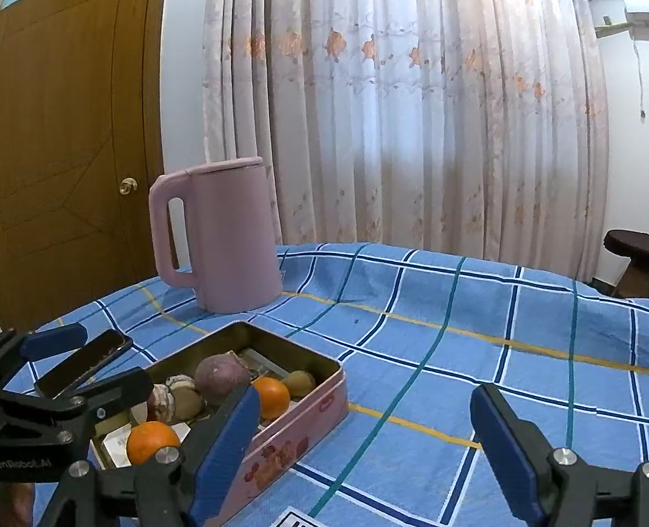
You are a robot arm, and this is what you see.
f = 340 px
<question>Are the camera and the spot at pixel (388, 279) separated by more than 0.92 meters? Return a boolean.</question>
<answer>false</answer>
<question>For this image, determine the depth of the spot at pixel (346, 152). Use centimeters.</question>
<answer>111.0 centimeters.</answer>
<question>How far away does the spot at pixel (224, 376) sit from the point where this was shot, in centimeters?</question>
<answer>The spot at pixel (224, 376) sits about 25.8 centimeters away.</answer>
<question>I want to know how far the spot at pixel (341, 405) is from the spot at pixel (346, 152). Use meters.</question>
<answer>It's about 0.991 meters.</answer>
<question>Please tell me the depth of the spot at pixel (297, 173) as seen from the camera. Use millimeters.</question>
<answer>Depth: 1087 millimeters.</answer>
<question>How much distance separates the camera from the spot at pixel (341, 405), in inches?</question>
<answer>That's 10.0 inches.</answer>
